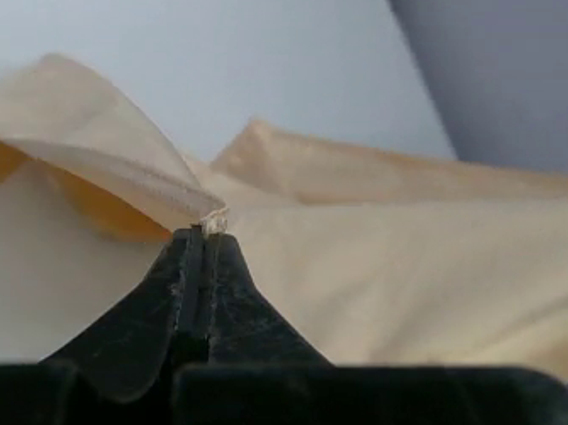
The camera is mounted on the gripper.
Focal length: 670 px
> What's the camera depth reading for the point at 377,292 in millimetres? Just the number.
302
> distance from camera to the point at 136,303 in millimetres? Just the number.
99
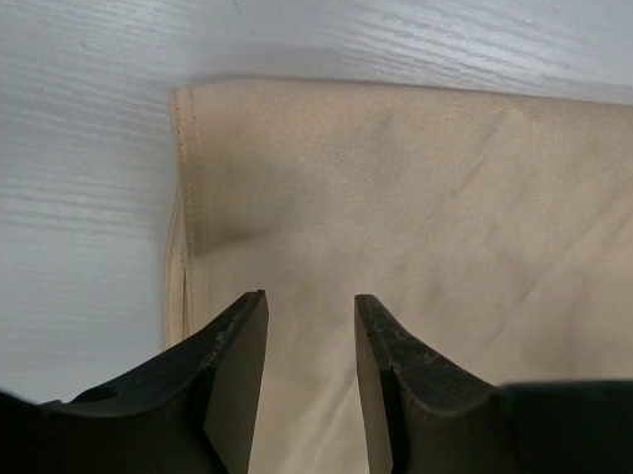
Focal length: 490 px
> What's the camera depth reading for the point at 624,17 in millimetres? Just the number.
175
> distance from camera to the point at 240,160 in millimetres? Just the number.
175
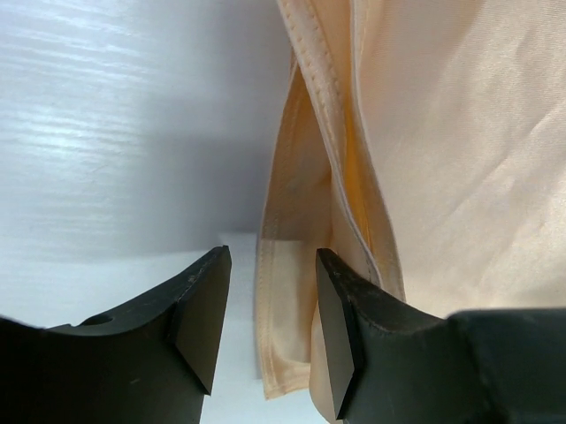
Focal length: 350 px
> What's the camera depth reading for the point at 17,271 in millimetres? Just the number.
138
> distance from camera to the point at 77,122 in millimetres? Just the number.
117
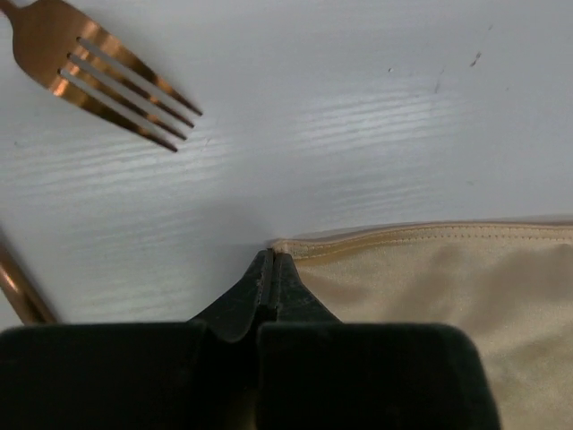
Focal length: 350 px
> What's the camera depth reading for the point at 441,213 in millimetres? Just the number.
155
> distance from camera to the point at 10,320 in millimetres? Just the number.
146
